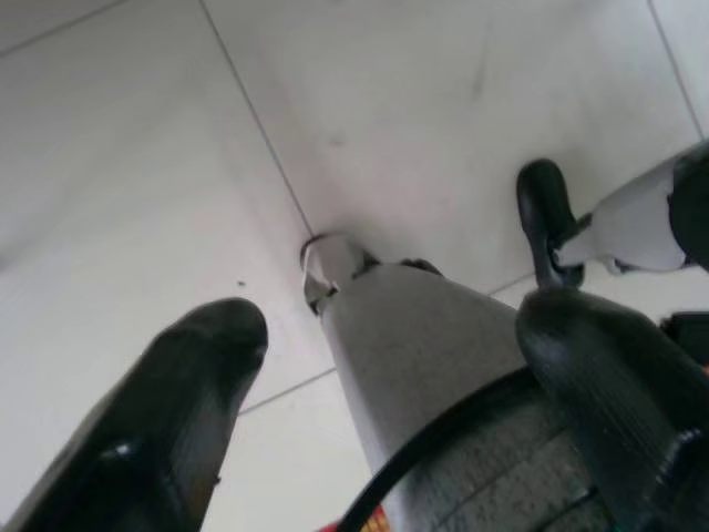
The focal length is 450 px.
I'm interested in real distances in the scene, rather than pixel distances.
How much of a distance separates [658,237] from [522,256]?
0.877 feet

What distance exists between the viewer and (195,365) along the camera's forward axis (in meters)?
0.07

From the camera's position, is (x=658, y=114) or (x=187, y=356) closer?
(x=187, y=356)

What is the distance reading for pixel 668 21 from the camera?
62.0 cm

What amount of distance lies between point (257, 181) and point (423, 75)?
0.866 ft

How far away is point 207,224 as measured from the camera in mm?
592

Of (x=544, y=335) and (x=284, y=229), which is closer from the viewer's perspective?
(x=544, y=335)

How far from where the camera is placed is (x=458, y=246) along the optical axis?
0.63 meters

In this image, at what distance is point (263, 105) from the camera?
58.5cm

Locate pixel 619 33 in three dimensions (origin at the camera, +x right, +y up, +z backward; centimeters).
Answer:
(36.2, 32.0, -61.6)

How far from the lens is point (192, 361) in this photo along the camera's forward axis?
0.07 m

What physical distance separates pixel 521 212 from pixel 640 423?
60.1cm

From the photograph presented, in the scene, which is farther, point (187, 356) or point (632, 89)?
point (632, 89)

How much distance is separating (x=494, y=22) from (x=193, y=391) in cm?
66.9

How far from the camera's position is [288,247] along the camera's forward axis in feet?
1.98

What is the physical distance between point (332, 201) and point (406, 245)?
0.384 feet

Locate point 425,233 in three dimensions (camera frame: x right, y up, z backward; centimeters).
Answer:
(9.2, 4.3, -62.0)

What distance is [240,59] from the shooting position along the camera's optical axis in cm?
57.5

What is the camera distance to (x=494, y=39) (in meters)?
0.60

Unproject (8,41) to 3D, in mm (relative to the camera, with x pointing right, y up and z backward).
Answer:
(-434, 276, -550)

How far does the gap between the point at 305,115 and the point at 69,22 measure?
310mm
